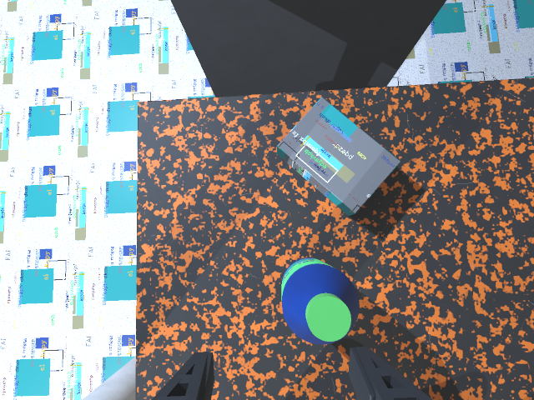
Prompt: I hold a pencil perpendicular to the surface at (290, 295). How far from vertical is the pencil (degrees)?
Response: 58°

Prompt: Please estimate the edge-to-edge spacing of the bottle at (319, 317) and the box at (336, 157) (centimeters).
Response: 6 cm

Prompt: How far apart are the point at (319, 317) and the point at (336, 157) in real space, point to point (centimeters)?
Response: 19 cm

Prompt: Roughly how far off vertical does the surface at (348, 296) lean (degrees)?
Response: 32°

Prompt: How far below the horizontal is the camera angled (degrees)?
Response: 83°

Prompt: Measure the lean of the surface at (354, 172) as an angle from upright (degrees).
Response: 90°

